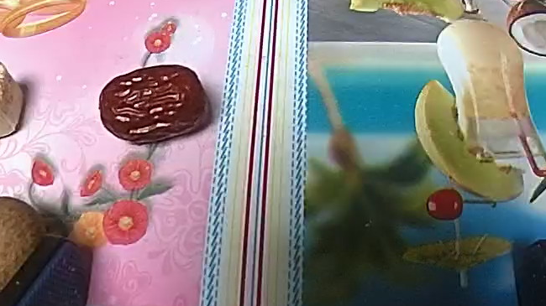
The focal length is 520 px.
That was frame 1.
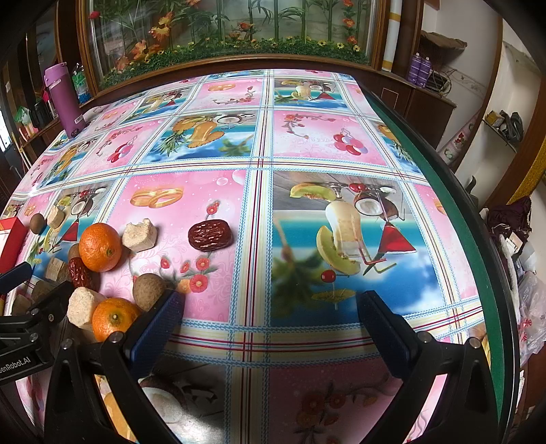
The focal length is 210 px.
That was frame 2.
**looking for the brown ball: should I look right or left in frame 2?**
left

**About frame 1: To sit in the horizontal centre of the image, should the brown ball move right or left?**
right

